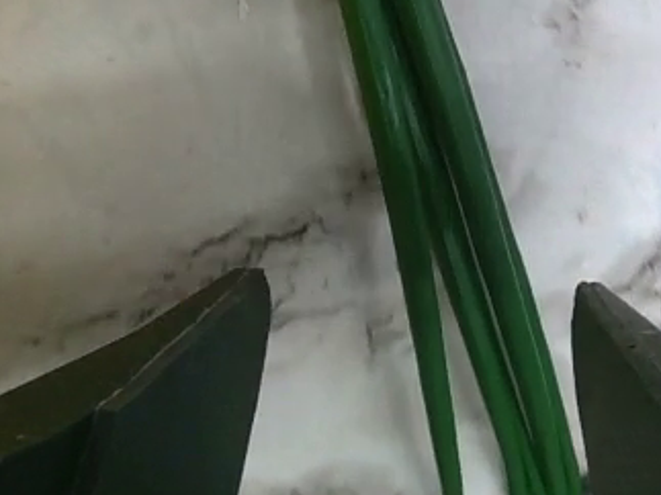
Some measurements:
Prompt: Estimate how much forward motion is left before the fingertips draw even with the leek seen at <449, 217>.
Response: 0.029 m.

